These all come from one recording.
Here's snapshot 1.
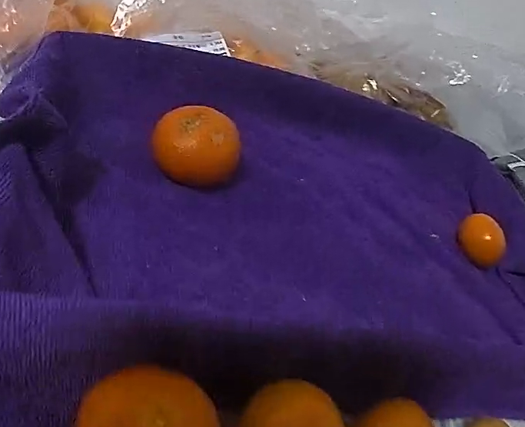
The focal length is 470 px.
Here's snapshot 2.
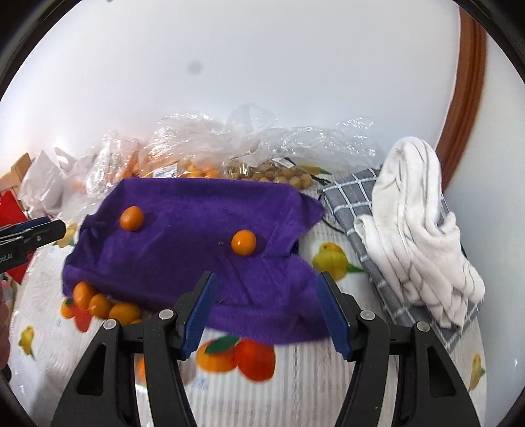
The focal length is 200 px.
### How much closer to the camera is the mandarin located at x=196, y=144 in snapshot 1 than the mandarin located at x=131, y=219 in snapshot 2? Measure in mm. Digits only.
51

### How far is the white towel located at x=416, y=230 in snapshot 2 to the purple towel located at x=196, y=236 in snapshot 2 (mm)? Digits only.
291

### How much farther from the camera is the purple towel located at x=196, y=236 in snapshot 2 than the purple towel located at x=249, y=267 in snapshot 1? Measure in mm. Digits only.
81

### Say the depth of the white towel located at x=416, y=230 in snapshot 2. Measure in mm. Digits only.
194

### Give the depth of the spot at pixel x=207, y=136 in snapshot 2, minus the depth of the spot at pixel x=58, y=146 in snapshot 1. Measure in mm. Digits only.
178

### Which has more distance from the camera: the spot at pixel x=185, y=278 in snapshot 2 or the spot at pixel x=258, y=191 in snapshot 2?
spot at pixel x=258, y=191 in snapshot 2

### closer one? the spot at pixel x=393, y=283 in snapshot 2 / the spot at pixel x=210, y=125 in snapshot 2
spot at pixel x=393, y=283 in snapshot 2

